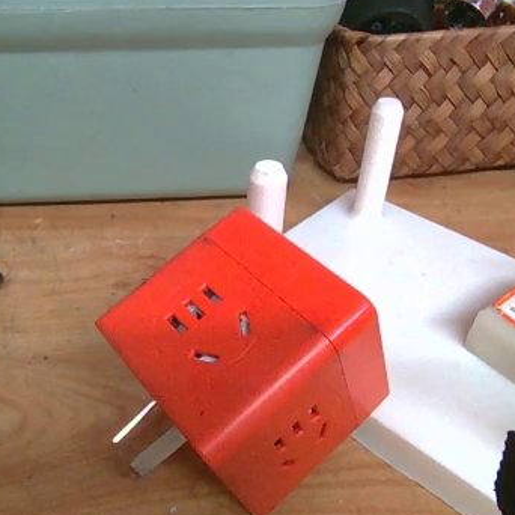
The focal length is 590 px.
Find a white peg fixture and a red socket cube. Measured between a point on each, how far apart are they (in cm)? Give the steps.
White peg fixture: at (428, 277), depth ~ 25.2 cm
Red socket cube: at (241, 359), depth ~ 15.0 cm
Gap in the image plane ~ 8.7 cm
Depth gap = 25.2 - 15.0 = 10.2 cm
Distance = sqrt(gap in the image plane**2 + depth gap**2) = sqrt(8.7**2 + 10.2**2) = 13.4 cm
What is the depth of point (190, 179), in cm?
30.8
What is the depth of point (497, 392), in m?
0.203
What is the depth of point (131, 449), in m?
0.202
